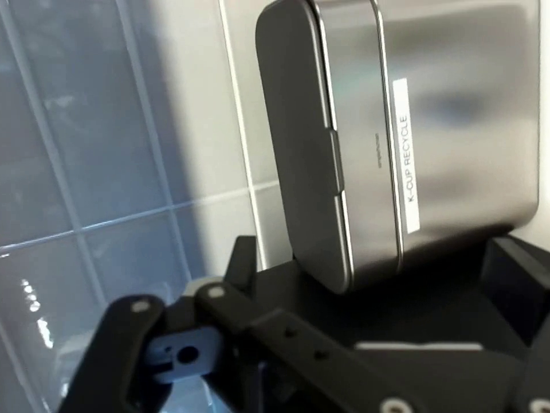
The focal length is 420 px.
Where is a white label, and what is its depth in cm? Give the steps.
Location: (404, 133)
Edges: (398, 79), (412, 232)
Apparent size = √((412 - 398)² + (232 - 79)²) = 154 px
Physical size ≈ 12.2 cm
Depth = focal length × physical size / apparent size = 420 × 12.2 / 154 = 33.3 cm
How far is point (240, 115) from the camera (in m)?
0.520
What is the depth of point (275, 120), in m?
0.380
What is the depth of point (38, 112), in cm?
42.6
